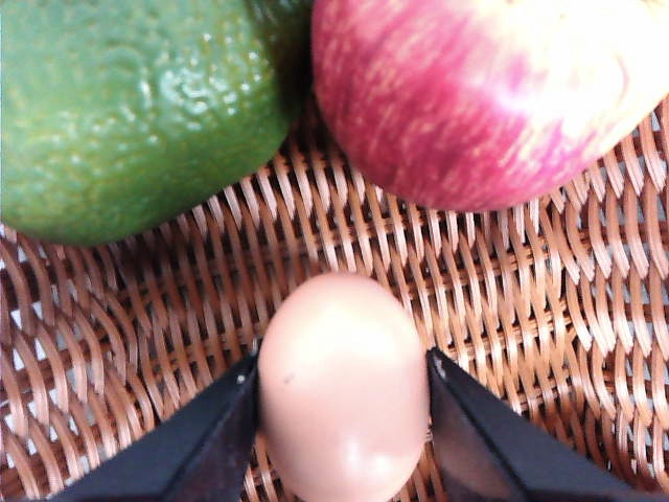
Depth to the egg located at [344, 388], please. Report lengths in mm. Leave out the unit.
98

Is the green fruit located at [127, 105] nearer to the camera than the basket located at [523, 294], or the other way round?
green fruit

Estimate how far the green fruit located at [127, 105] lies from the basket located at [523, 294] in the physical scene. Report lengths in mm. Leave out the unit.
117

